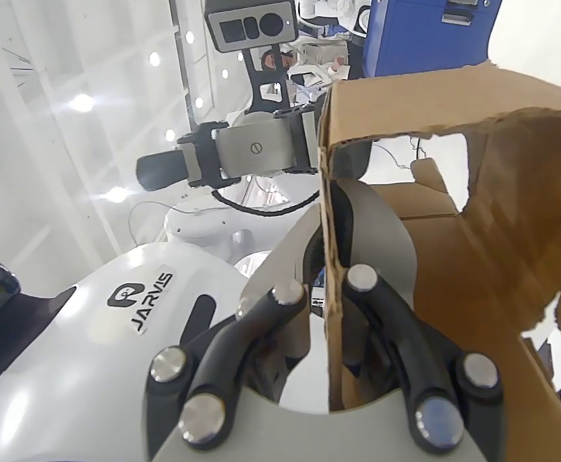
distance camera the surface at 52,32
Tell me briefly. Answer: The camera is 3.40 metres from the surface at 52,32.
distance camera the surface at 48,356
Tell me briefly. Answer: The camera is 0.32 metres from the surface at 48,356.
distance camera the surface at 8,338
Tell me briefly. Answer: The camera is 0.36 metres from the surface at 8,338.
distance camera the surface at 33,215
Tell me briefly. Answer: The camera is 3.50 metres from the surface at 33,215.
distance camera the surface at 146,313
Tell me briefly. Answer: The camera is 0.33 metres from the surface at 146,313.
